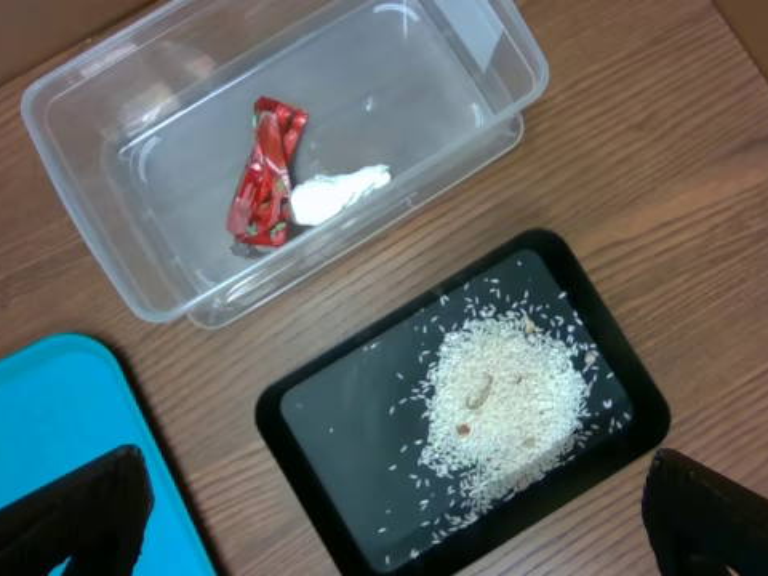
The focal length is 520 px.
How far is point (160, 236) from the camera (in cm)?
43.2
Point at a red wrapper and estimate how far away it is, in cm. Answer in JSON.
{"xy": [261, 213], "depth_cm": 39.7}
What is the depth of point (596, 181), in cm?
44.1
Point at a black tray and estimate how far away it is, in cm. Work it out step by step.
Location: (336, 434)
Edge pixels: (307, 513), (614, 325)
Apparent size = sqrt((614 - 307)**2 + (513 - 325)**2) = 360 px
Real size ~ 28.3 cm
Distance from the camera = focal length * real size / apparent size = 520 * 28.3 / 360 = 40.9 cm
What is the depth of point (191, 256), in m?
0.431
